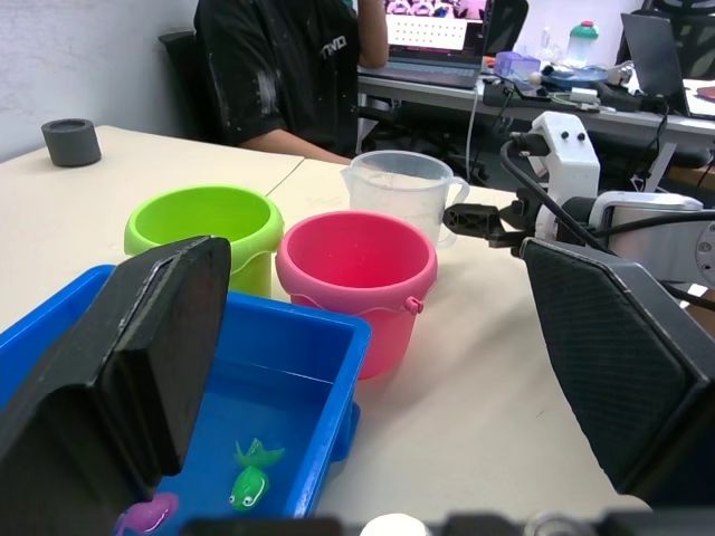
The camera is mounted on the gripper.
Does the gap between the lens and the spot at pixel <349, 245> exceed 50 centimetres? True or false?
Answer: false
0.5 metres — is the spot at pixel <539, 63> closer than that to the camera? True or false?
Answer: false
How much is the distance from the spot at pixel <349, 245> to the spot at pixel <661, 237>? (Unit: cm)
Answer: 22.3 centimetres
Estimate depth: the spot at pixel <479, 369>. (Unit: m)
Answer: 0.366 metres
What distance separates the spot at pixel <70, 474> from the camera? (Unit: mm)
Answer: 58 millimetres
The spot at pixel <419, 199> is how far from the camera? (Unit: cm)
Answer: 38.8 centimetres
